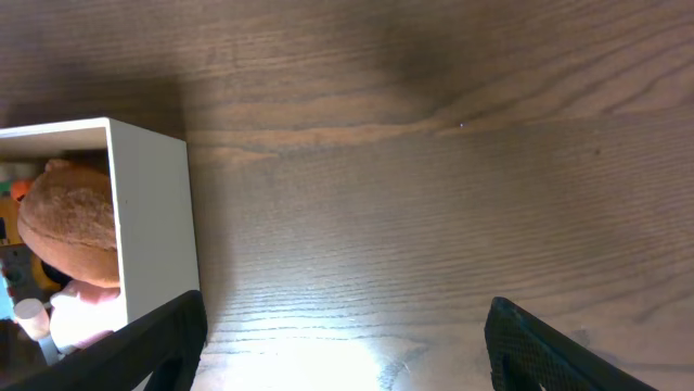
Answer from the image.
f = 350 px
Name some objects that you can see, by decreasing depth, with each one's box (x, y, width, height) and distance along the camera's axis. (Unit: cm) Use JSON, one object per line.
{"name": "white box", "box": [0, 117, 200, 206], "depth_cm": 24.8}
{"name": "brown plush toy", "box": [17, 160, 102, 128], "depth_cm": 22.4}

